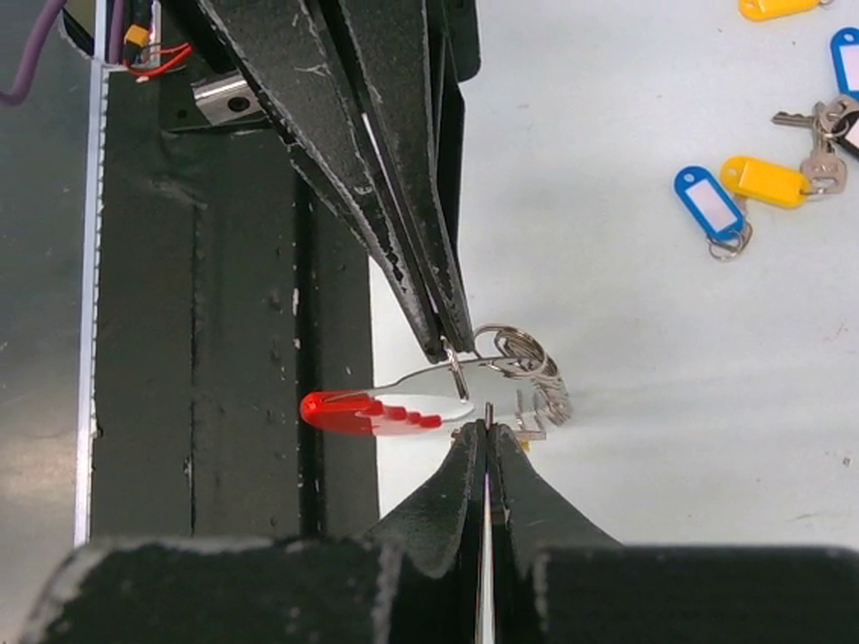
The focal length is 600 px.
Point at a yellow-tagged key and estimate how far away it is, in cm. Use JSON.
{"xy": [753, 178], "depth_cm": 32.7}
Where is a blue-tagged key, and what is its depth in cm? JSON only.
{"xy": [855, 61], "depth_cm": 33.6}
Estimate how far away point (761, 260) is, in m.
0.326
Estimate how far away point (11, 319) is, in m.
0.346
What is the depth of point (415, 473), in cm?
32.2
